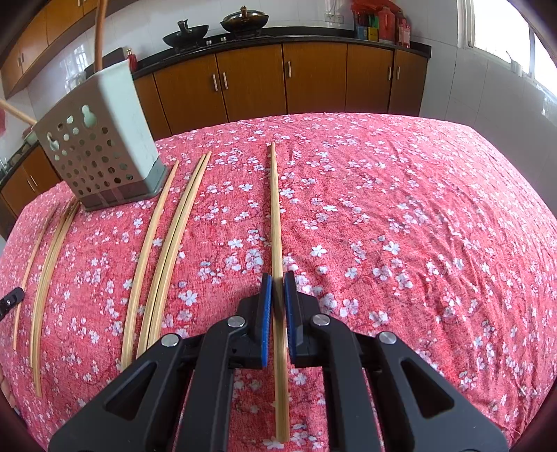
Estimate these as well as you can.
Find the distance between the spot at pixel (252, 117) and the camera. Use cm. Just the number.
124.1

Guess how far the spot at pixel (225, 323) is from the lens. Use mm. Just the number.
76

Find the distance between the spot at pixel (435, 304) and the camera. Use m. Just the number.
0.108

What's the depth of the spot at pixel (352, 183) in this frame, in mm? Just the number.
191

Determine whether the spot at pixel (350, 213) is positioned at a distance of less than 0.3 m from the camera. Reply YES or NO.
YES

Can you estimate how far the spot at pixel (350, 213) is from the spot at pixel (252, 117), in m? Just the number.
1.290

